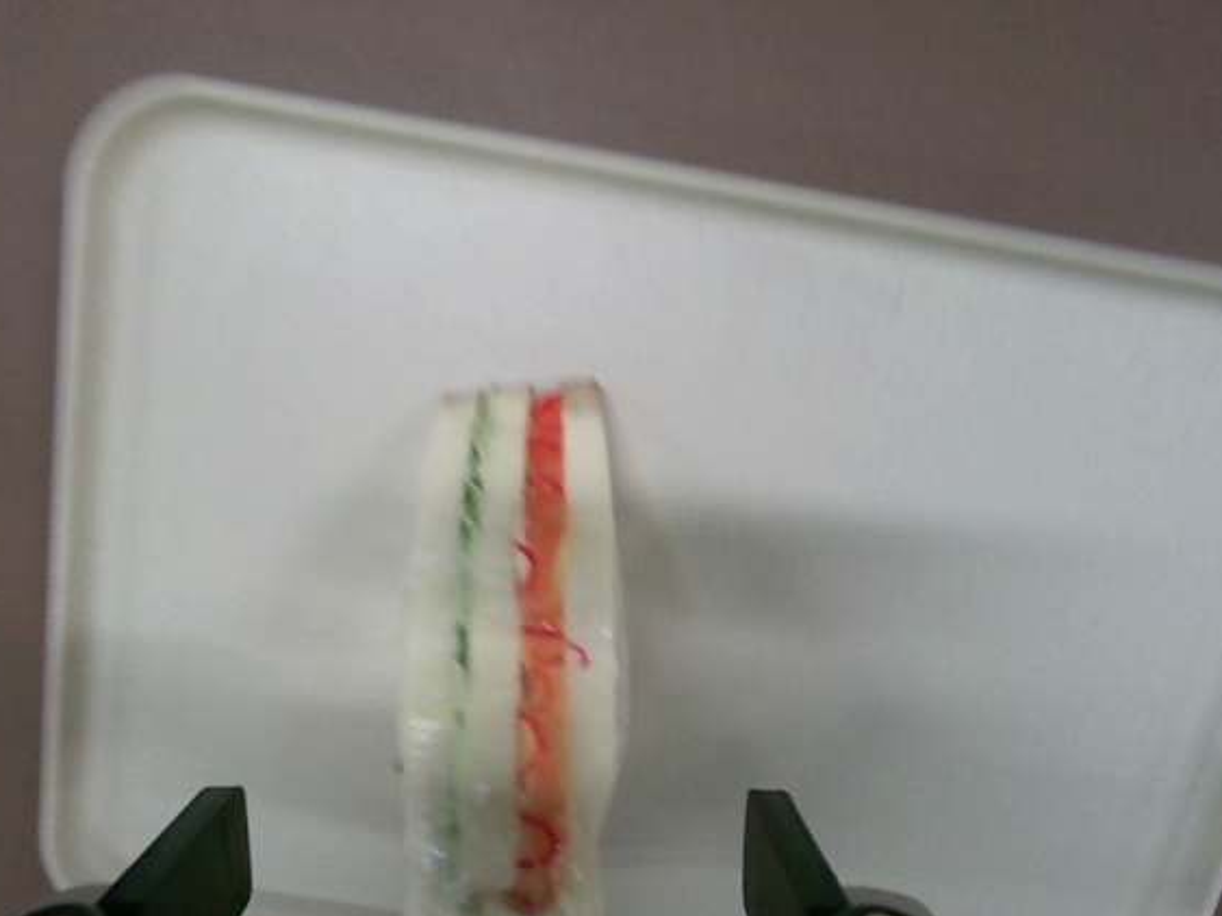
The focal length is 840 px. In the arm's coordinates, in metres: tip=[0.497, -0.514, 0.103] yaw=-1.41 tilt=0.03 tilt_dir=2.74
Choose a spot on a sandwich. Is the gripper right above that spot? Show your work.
Sandwich: pixel (515, 717)
Spot straight below the gripper: (513, 743)
Offset right in the picture ≈ 0.000 m
Offset up in the picture ≈ 0.006 m
Picture right, in the arm's axes = (cos(yaw), sin(yaw)) = (cos(-1.41), sin(-1.41)) = (0.160, -0.987)
Picture up, in the arm's axes = (-sin(yaw), cos(yaw)) = (0.987, 0.160)
Move = offset right × picture right + offset up × picture up = 0.000 × (0.160, -0.987) + 0.006 × (0.987, 0.160) = (0.006, 0.001) m
Goal = tip + move = (0.497, -0.514) + (0.006, 0.001) = (0.503, -0.513) m
Distance to move = √(0.006² + 0.001²) = 0.006 m
Lined up (within 0.02 m)? 0.006 < 0.02, so yes
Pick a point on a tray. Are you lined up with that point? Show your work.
Tray: pixel (908, 545)
Spot straight below the gripper: (513, 743)
Offset right in the picture ≈ 0.116 m
Offset up in the picture ≈ 0.029 m
Picture right, in the arm's axes = (cos(yaw), sin(yaw)) = (cos(-1.41), sin(-1.41)) = (0.160, -0.987)
Picture up, in the arm's axes = (-sin(yaw), cos(yaw)) = (0.987, 0.160)
Move = offset right × picture right + offset up × picture up = 0.116 × (0.160, -0.987) + 0.029 × (0.987, 0.160) = (0.047, -0.110) m
Goal = tip + move = (0.497, -0.514) + (0.047, -0.110) = (0.544, -0.624) m
Distance to move = √(0.047² + (-0.110)²) = 0.120 m
Lined up (within 0.02 m)? 0.120 ≥ 0.02, so no
